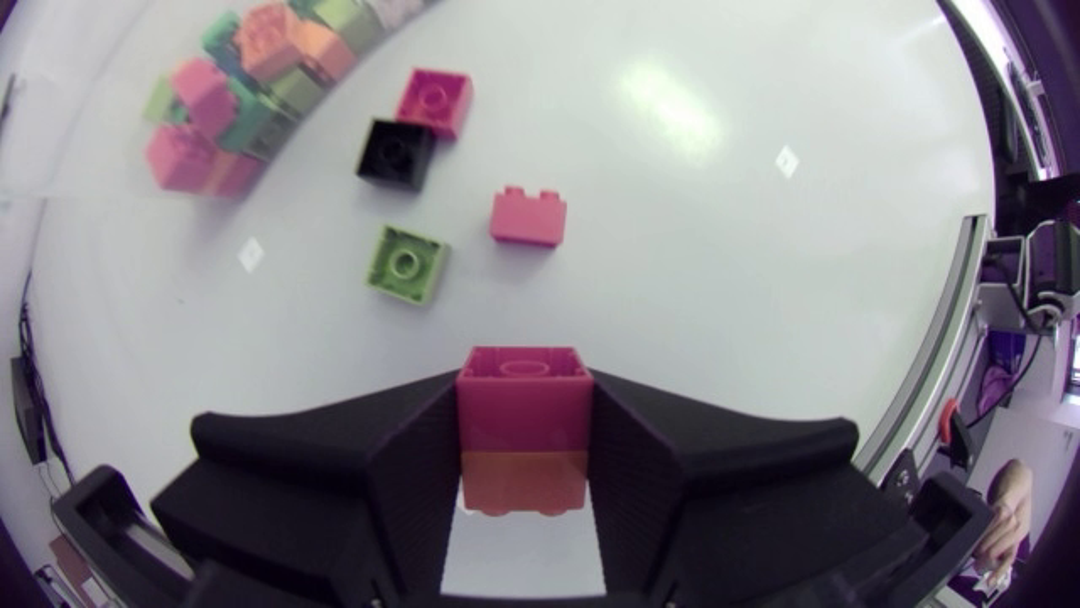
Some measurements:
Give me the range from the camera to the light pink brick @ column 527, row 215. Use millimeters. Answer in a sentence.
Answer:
The light pink brick @ column 527, row 215 is at a depth of 163 mm.
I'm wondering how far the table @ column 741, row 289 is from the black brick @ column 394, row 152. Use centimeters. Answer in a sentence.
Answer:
The straight-line distance between the black brick @ column 394, row 152 and the table @ column 741, row 289 is 20.3 cm.
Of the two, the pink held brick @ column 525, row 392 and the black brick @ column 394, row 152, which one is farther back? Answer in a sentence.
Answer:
Between the black brick @ column 394, row 152 and the pink held brick @ column 525, row 392, the one that lies farther from the camera is the black brick.
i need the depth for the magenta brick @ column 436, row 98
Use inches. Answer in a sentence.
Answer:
Looking through the camera, the magenta brick @ column 436, row 98 is about 7.1 in away.
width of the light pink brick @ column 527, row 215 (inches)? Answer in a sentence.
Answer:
A grasp on the light pink brick @ column 527, row 215 requires a jaw opening of about 0.8 in.
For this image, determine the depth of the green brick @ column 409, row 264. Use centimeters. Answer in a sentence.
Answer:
In camera coordinates, the green brick @ column 409, row 264 has a depth of 18.3 cm.
